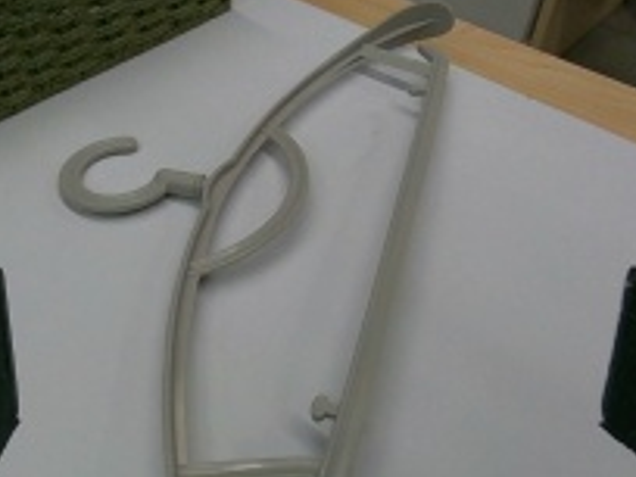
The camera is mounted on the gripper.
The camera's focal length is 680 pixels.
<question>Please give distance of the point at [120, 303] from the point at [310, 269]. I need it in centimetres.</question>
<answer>9.0</answer>
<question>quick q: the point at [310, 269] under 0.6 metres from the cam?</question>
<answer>yes</answer>
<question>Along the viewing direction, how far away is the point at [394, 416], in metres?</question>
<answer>0.270</answer>
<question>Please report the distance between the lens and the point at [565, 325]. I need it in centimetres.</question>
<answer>30.9</answer>
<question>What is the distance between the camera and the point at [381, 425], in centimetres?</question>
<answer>26.6</answer>
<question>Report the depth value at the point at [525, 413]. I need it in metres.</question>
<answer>0.276</answer>
